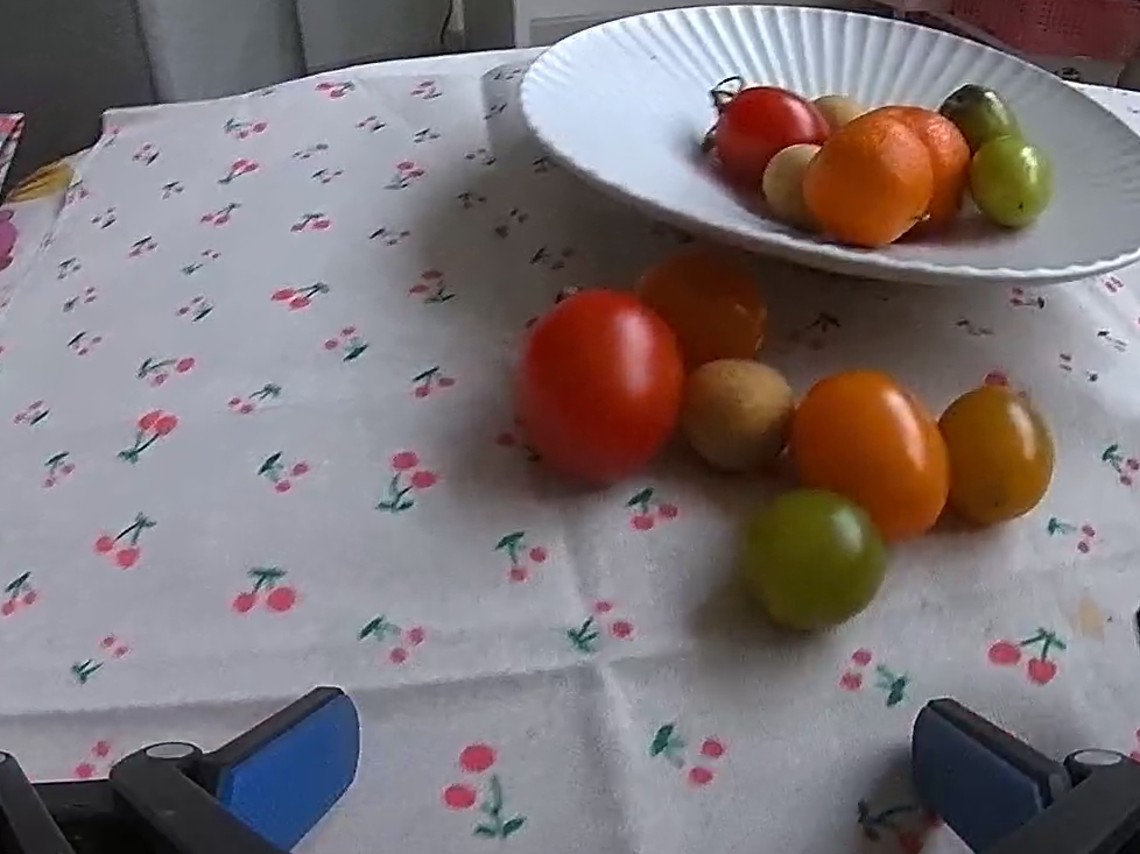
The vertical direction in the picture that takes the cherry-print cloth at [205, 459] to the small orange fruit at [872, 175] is up.
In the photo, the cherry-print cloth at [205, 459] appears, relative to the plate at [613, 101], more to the left.
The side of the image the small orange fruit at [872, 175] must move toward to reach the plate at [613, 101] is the left.
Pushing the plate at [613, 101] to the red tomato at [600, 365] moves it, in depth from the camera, closer
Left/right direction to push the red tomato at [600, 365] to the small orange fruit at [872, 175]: right.
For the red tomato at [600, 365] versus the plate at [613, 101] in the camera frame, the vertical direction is down.
